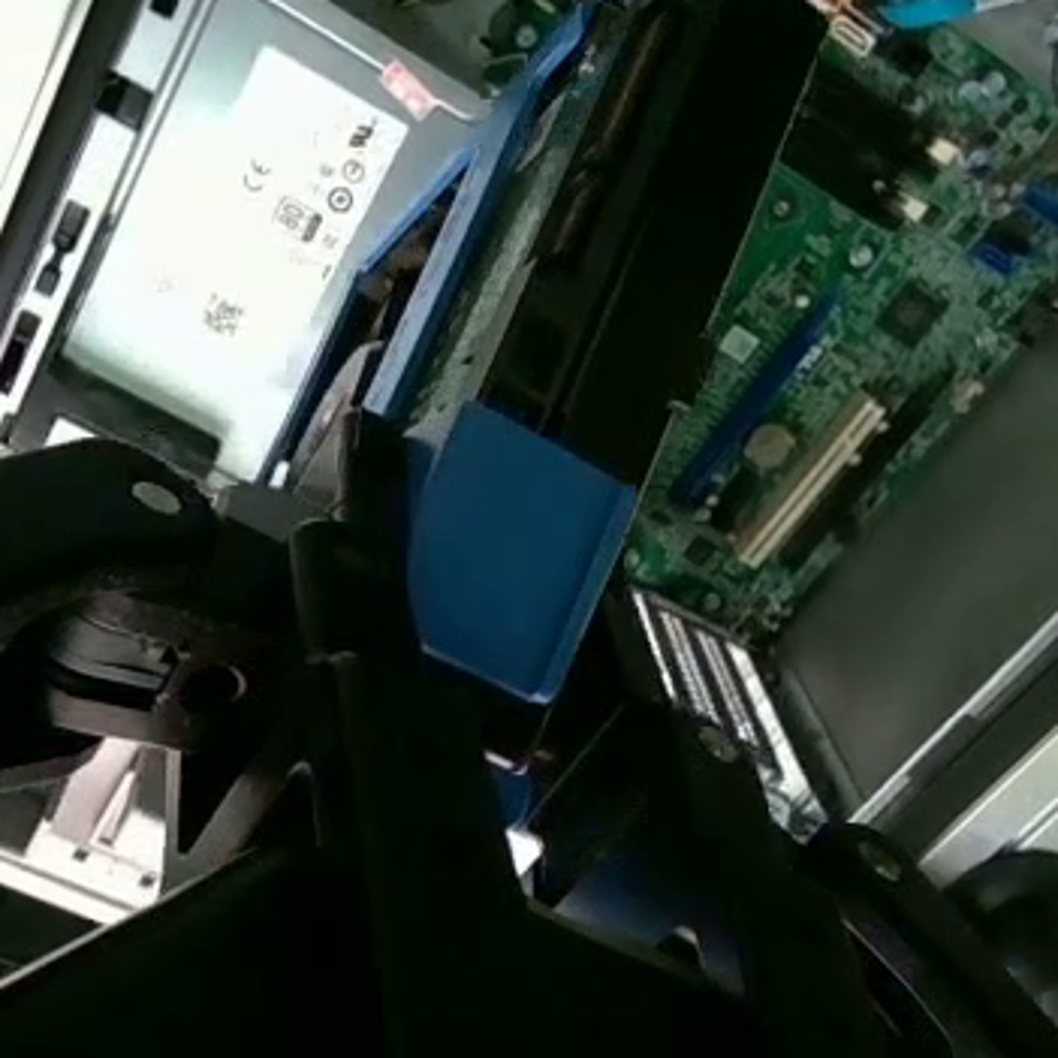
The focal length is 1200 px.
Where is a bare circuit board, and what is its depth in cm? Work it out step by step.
Pixel: (935, 221)
Edge pixels: (770, 634), (1006, 66)
Size in pixels = √((1006 − 770)² + (634 − 66)²) = 615 px
True size ≈ 24.6 cm
Distance = focal length × true size ÷ size in pixels = 1200 × 24.6 ÷ 615 = 48.0 cm
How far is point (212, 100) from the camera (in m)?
0.309
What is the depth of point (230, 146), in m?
0.315
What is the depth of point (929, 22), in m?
0.385
